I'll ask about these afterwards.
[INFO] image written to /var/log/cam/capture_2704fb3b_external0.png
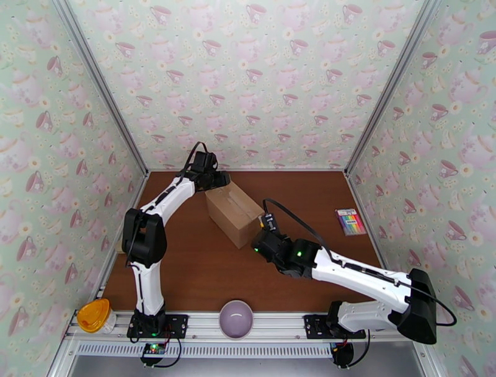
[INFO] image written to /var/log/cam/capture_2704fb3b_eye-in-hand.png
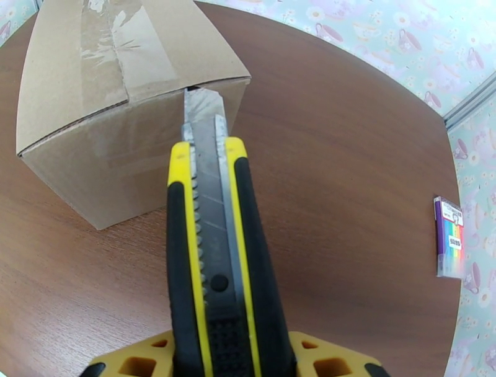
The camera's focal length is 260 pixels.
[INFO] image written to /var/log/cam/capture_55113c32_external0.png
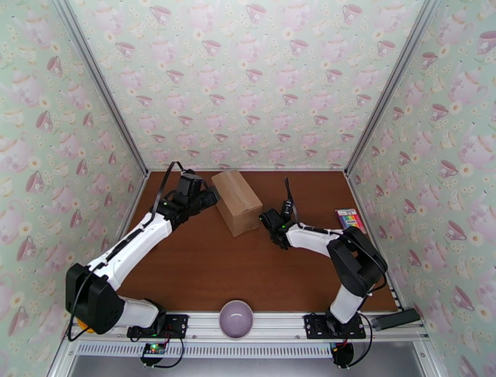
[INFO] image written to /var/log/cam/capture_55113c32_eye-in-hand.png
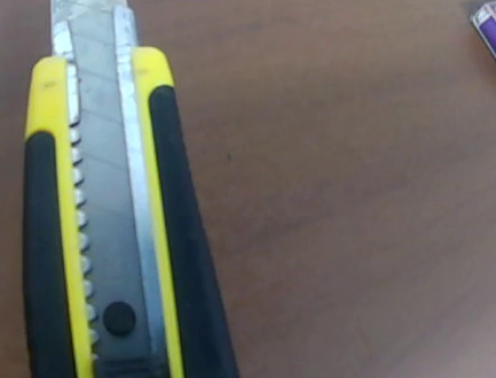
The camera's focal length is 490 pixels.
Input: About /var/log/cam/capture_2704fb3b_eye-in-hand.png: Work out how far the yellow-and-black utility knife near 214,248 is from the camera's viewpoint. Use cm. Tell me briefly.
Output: Roughly 7.6 centimeters.
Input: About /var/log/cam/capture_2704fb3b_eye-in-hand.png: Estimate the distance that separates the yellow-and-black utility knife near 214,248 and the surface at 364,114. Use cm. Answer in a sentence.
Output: It's about 39.9 centimeters.
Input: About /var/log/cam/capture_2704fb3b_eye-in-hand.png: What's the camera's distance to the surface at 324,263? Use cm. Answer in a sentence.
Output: The surface at 324,263 sits about 27.8 centimeters away.
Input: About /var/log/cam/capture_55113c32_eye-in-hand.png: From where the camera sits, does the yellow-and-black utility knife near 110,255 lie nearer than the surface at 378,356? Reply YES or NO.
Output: YES.
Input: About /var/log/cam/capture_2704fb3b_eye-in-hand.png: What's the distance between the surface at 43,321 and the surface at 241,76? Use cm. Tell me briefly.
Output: Close to 29.1 centimeters.
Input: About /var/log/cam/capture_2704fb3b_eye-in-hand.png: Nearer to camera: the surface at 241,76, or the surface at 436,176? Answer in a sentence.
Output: The surface at 241,76 sits closer.
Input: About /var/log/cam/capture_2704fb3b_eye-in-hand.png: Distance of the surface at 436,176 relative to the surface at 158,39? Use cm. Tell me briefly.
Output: Around 49.5 centimeters.
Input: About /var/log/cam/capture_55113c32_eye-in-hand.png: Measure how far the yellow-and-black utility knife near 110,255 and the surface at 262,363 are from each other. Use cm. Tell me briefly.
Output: Around 9.2 centimeters.
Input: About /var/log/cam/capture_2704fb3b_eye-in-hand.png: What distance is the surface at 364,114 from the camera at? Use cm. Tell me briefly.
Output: Maybe 37.1 centimeters.
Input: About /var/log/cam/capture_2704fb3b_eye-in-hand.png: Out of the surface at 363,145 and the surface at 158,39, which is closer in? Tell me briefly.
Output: the surface at 158,39
